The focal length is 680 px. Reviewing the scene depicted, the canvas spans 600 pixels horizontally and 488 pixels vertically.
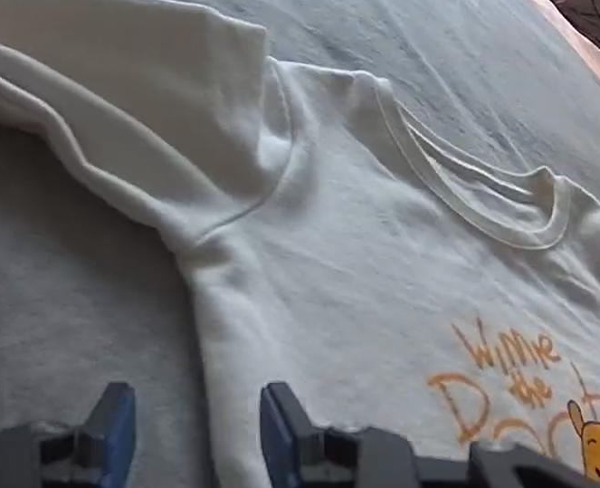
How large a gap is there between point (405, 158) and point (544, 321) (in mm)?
111

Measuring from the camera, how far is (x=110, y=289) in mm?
205

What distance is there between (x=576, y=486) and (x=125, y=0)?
0.236 metres

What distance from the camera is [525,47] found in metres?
0.679

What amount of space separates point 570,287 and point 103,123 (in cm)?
27.7

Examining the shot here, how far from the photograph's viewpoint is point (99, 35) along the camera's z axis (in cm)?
24.2

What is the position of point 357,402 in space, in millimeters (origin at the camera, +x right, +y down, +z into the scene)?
(20, 54, 228)

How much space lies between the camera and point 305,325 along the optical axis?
237 millimetres

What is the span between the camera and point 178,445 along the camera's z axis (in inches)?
7.21

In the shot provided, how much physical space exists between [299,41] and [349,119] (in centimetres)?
7.7

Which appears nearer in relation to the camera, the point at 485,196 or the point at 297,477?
the point at 297,477

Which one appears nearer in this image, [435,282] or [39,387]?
[39,387]

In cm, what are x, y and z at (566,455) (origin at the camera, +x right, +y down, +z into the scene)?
(12.1, 9.3, 27.6)

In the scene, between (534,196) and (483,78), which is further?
(483,78)

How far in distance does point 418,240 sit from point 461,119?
16.4 cm

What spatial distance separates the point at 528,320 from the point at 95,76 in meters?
0.235

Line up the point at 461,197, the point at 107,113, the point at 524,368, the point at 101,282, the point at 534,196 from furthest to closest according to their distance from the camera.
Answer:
the point at 534,196 > the point at 461,197 > the point at 524,368 > the point at 107,113 > the point at 101,282

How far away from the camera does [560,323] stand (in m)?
0.346

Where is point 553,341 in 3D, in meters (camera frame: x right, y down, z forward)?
(0.132, 0.049, 0.330)

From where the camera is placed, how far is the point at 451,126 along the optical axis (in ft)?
1.413

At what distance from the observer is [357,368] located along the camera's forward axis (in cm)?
23.8

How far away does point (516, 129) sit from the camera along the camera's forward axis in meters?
0.498

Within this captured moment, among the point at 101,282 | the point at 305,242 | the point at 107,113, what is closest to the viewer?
the point at 101,282
